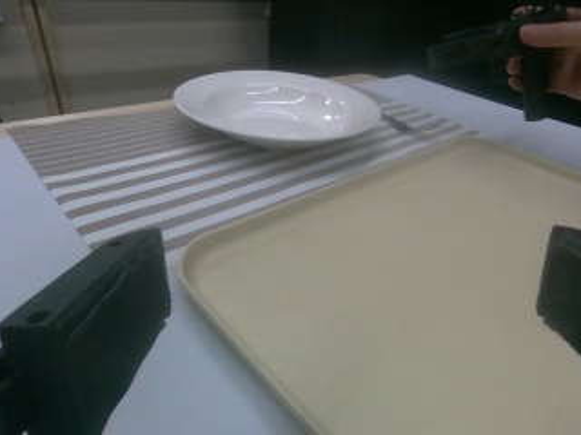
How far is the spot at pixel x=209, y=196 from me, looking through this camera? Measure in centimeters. 31.2 centimeters
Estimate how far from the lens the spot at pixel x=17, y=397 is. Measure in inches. 2.3 inches
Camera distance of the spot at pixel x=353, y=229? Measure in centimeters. 28.3 centimeters
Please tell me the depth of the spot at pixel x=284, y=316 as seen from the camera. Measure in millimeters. 212 millimeters
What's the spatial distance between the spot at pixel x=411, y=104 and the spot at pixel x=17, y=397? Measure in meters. 0.576 meters
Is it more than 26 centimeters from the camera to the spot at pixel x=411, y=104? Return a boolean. True
